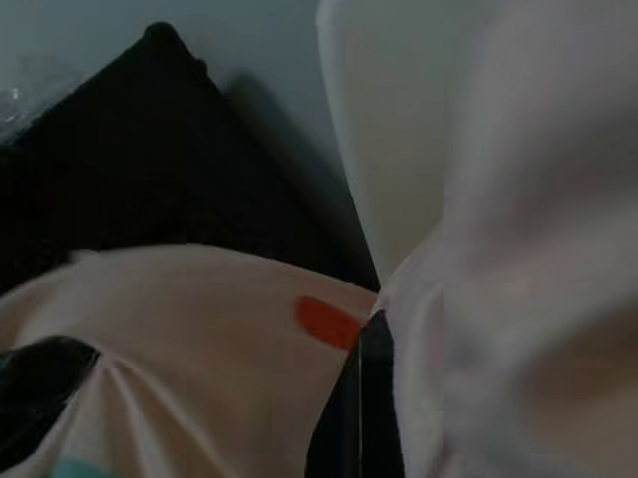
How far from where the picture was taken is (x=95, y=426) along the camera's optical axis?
119 mm

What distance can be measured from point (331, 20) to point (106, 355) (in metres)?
0.333

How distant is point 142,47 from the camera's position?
67.2cm

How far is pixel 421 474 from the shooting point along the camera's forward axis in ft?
0.221

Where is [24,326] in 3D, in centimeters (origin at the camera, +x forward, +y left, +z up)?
(17.2, 9.0, -2.7)

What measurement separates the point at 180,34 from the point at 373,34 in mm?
403

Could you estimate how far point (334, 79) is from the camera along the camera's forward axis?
414 millimetres

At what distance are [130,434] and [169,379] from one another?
14mm

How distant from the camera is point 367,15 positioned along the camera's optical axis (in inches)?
15.41

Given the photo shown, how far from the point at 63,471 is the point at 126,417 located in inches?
0.63

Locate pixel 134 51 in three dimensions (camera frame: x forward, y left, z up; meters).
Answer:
(0.665, 0.217, 0.222)

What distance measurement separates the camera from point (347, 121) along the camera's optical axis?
0.422 meters

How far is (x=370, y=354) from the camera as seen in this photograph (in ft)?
0.268

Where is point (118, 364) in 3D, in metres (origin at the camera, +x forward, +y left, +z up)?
(0.129, 0.046, -0.029)

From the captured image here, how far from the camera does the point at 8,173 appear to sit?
525 millimetres

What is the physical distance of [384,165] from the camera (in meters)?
0.429
